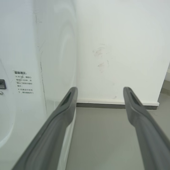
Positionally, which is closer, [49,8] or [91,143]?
[49,8]

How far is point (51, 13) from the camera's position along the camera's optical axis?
0.858 feet

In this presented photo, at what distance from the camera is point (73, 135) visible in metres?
0.75

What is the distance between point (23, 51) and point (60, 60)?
0.498 feet

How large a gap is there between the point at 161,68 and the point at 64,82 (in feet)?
2.55

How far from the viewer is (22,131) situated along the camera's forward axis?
0.983ft

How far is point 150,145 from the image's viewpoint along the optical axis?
0.194 ft

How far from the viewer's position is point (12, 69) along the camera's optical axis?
23.0cm

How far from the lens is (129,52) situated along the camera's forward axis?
80.8 cm

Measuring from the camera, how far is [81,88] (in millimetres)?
960

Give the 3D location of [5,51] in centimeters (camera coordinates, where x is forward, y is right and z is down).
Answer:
(21.7, -14.0, -5.8)

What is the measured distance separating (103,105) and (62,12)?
2.553 ft

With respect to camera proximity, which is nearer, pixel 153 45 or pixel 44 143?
pixel 44 143

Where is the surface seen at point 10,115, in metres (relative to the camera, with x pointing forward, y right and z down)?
(0.304, -0.182, 0.075)

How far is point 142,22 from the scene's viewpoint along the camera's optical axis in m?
0.72

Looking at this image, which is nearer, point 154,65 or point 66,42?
point 66,42

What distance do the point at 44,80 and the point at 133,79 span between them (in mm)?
791
